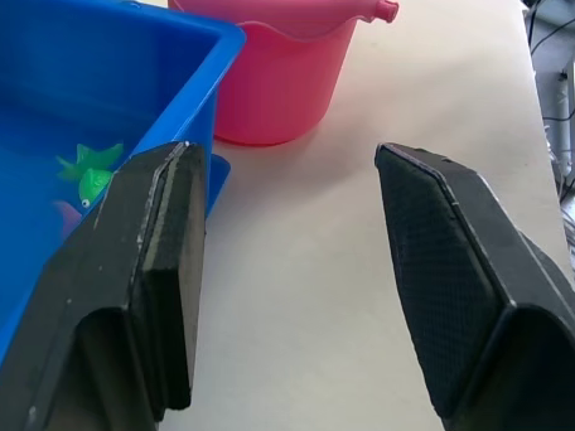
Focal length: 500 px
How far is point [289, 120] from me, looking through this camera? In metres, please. about 0.268 metres
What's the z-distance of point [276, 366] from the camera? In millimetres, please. about 187 millimetres
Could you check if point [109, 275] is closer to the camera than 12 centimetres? yes
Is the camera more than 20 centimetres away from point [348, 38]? yes
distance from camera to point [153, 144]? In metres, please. about 0.142 metres
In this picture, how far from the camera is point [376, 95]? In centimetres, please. about 33.0 centimetres
